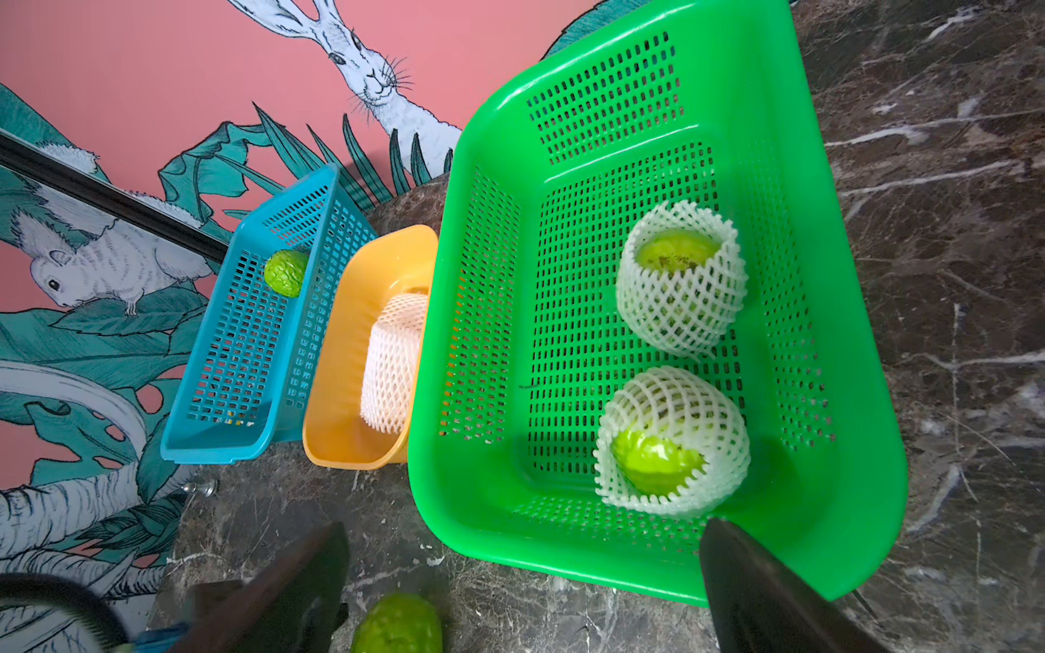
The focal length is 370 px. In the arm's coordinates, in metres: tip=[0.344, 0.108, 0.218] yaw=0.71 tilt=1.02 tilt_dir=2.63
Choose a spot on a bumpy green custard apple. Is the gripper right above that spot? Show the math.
Bumpy green custard apple: pixel (655, 463)
Where the gripper would land: (635, 539)
Offset right in the picture: about 0.017 m
Offset up in the picture: about 0.033 m
Picture right, in the arm's axes = (cos(yaw), sin(yaw)) = (cos(0.71), sin(0.71)) = (0.758, 0.652)
Picture up, in the arm's axes = (-sin(yaw), cos(yaw)) = (-0.652, 0.758)
Move = offset right * picture right + offset up * picture up = 0.017 * (0.758, 0.652) + 0.033 * (-0.652, 0.758) = (-0.009, 0.036) m
Goal = tip + move = (0.344, 0.108) + (-0.009, 0.036) = (0.335, 0.144) m
Distance to move = sqrt((-0.009)^2 + 0.036^2) = 0.037 m
Lined up (within 0.02 m)? 0.037 >= 0.02, so no
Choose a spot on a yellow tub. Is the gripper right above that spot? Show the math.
Yellow tub: pixel (389, 268)
Where the gripper would land: (635, 539)
Offset right in the picture: about -0.284 m
Offset up in the picture: about 0.288 m
Picture right, in the arm's axes = (cos(yaw), sin(yaw)) = (cos(0.71), sin(0.71)) = (0.758, 0.652)
Picture up, in the arm's axes = (-sin(yaw), cos(yaw)) = (-0.652, 0.758)
Move = offset right * picture right + offset up * picture up = -0.284 * (0.758, 0.652) + 0.288 * (-0.652, 0.758) = (-0.403, 0.033) m
Goal = tip + move = (0.344, 0.108) + (-0.403, 0.033) = (-0.059, 0.141) m
Distance to move = sqrt((-0.403)^2 + 0.033^2) = 0.404 m
Lined up (within 0.02 m)? 0.404 >= 0.02, so no
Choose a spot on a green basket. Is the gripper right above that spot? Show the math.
Green basket: pixel (669, 110)
Where the gripper would land: (635, 539)
Offset right in the picture: about 0.067 m
Offset up in the picture: about 0.323 m
Picture right, in the arm's axes = (cos(yaw), sin(yaw)) = (cos(0.71), sin(0.71)) = (0.758, 0.652)
Picture up, in the arm's axes = (-sin(yaw), cos(yaw)) = (-0.652, 0.758)
Move = offset right * picture right + offset up * picture up = 0.067 * (0.758, 0.652) + 0.323 * (-0.652, 0.758) = (-0.160, 0.289) m
Goal = tip + move = (0.344, 0.108) + (-0.160, 0.289) = (0.184, 0.397) m
Distance to move = sqrt((-0.160)^2 + 0.289^2) = 0.330 m
Lined up (within 0.02 m)? 0.330 >= 0.02, so no
